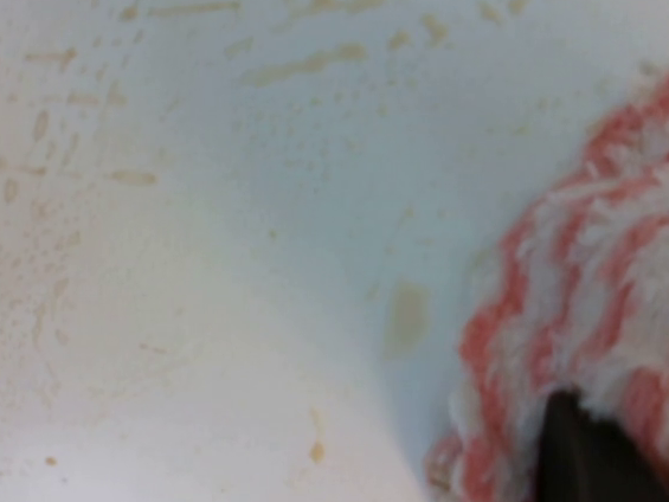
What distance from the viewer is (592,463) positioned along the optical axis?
0.301 feet

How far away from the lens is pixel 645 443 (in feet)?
0.34

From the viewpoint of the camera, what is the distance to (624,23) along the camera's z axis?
114 mm

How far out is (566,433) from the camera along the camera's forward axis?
10.3cm

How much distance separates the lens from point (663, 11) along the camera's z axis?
4.43 inches

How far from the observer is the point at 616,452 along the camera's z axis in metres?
0.10

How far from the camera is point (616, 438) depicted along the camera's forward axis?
0.10 m

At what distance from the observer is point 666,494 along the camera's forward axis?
0.280 ft

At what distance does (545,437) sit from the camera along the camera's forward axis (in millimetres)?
113

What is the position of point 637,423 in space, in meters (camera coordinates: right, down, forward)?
(0.044, 0.025, 0.105)

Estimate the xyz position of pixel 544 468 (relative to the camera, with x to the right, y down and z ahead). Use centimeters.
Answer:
(3.3, 3.4, 11.4)
